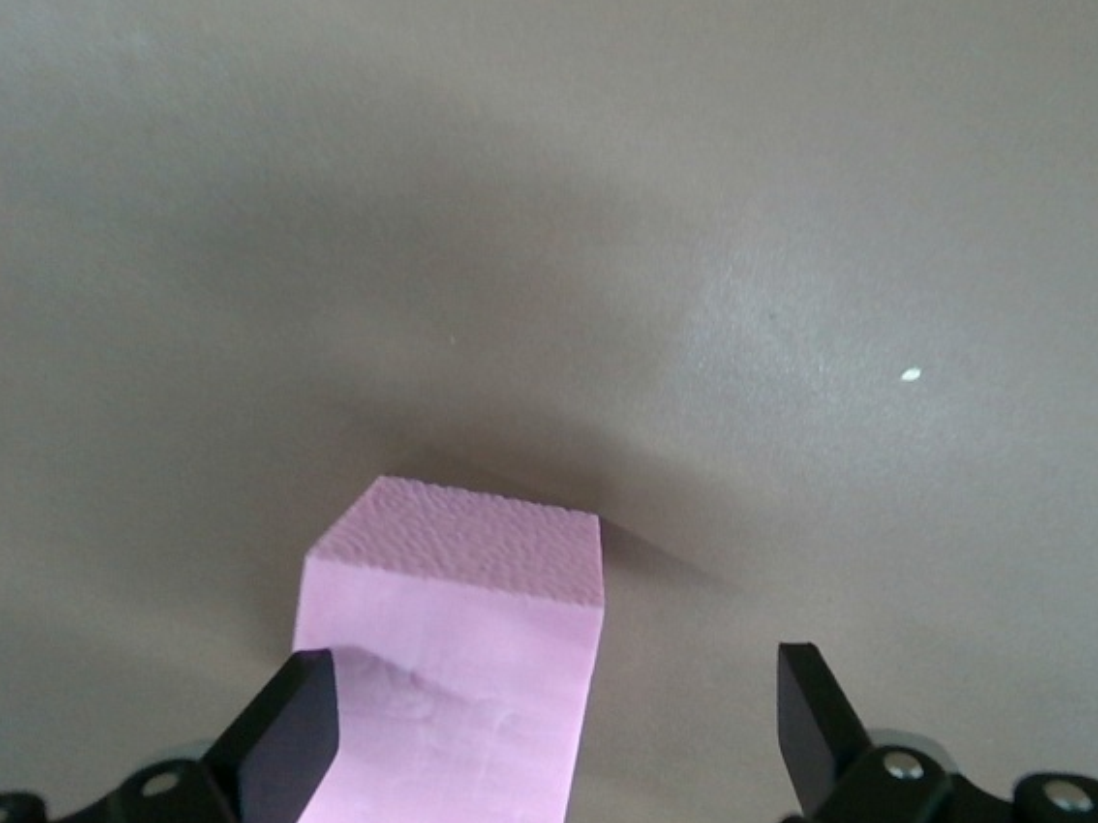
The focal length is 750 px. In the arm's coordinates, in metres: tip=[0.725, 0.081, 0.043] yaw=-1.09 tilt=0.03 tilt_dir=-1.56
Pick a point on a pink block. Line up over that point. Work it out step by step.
Pink block: pixel (454, 601)
Where the gripper would land: (557, 659)
Gap right in the picture ≈ -0.020 m
Gap up in the picture ≈ 0.020 m
Picture right, in the arm's axes = (cos(yaw), sin(yaw)) = (cos(-1.09), sin(-1.09)) = (0.462, -0.887)
Picture up, in the arm's axes = (-sin(yaw), cos(yaw)) = (0.887, 0.462)
Move = gap right × picture right + gap up × picture up = -0.020 × (0.462, -0.887) + 0.020 × (0.887, 0.462) = (0.009, 0.027) m
New position = tip + move = (0.725, 0.081) + (0.009, 0.027) = (0.734, 0.108) m
Length of the move = √(0.009² + 0.027²) = 0.028 m
Lined up before the move (within 0.02 m)? 0.028 ≥ 0.02, so no
